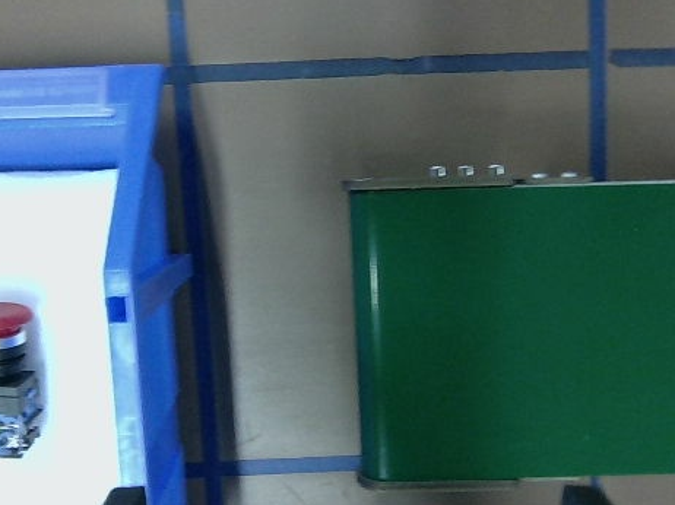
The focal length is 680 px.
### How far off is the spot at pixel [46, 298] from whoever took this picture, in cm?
roughly 37.1 centimetres

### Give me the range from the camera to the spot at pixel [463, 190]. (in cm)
roughly 33.4 centimetres

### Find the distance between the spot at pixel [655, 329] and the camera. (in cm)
roughly 34.8 centimetres

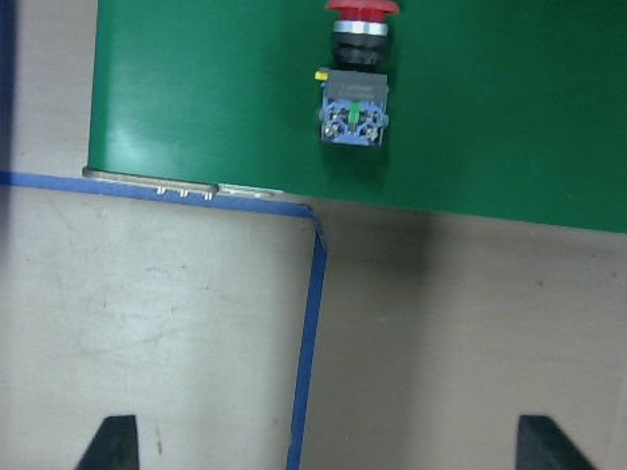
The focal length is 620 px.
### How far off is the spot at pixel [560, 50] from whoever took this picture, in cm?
roughly 35.8 centimetres

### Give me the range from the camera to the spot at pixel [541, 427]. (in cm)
roughly 14.0 centimetres

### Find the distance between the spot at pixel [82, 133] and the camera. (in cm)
roughly 42.3 centimetres

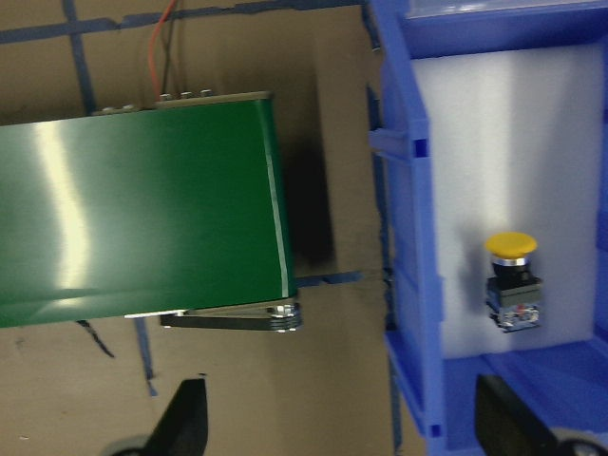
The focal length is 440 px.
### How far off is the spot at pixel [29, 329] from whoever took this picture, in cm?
roughly 41.9 centimetres

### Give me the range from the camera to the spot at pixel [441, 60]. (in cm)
roughly 34.2 centimetres

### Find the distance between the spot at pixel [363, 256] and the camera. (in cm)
roughly 41.3 centimetres

